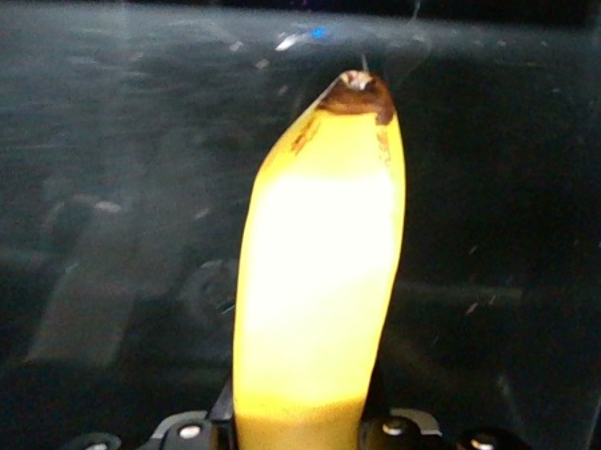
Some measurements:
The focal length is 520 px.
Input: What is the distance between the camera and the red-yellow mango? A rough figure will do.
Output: no red-yellow mango in this image
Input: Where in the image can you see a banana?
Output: 316,309
